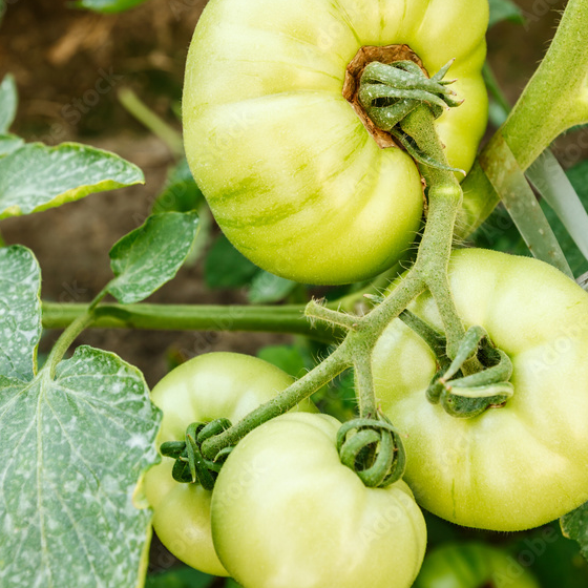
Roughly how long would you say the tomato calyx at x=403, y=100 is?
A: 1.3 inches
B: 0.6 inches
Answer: A
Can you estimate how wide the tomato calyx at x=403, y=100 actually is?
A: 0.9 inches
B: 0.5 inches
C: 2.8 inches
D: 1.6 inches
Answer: A
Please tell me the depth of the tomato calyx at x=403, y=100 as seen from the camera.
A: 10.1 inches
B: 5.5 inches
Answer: A
